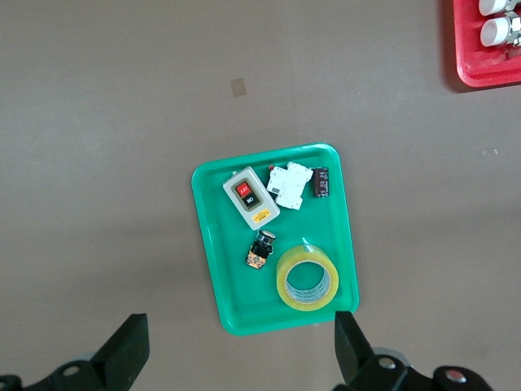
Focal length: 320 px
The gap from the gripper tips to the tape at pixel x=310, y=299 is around 44 centimeters.
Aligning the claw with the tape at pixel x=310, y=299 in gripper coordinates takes 10 centimeters to the right and 16 centimeters down.
